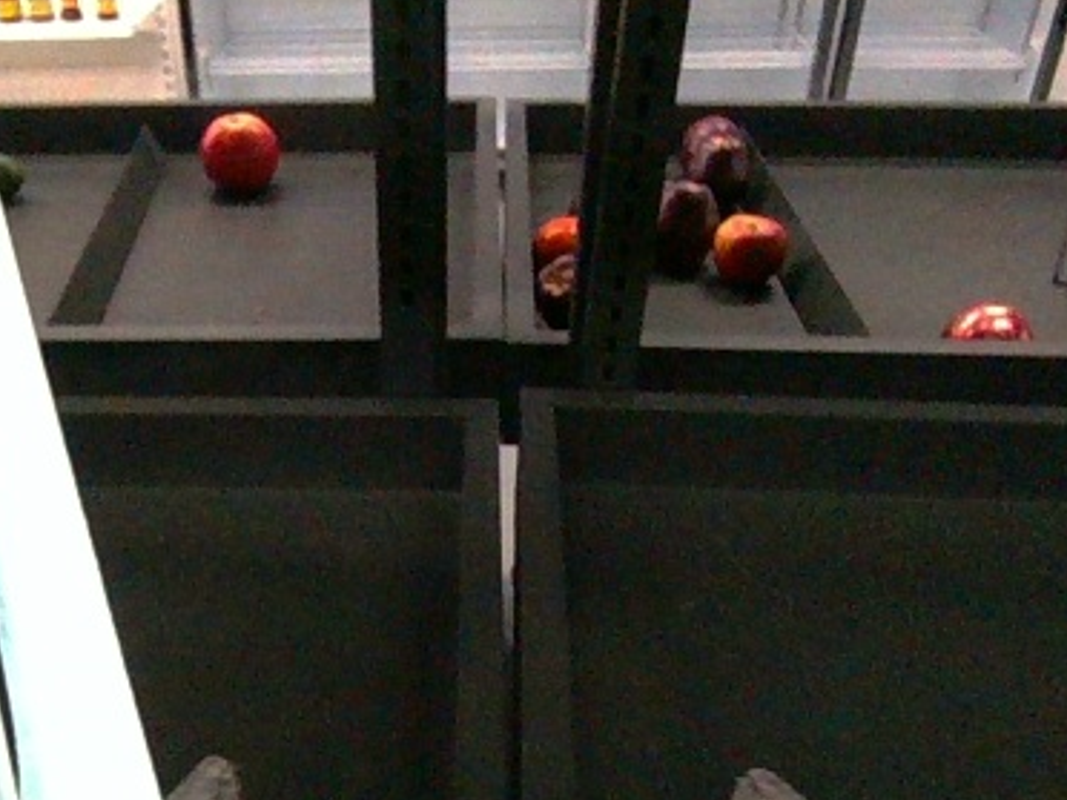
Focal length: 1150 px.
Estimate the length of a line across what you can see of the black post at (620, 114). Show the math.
Actual size ≈ 5.1 cm
Opposite edges: (589, 111), (666, 119)
Size in pixels = √((666 − 589)² + (119 − 111)²) = 77 px
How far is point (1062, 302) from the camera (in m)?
1.095
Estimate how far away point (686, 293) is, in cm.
112.4
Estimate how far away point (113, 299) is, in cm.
113.7
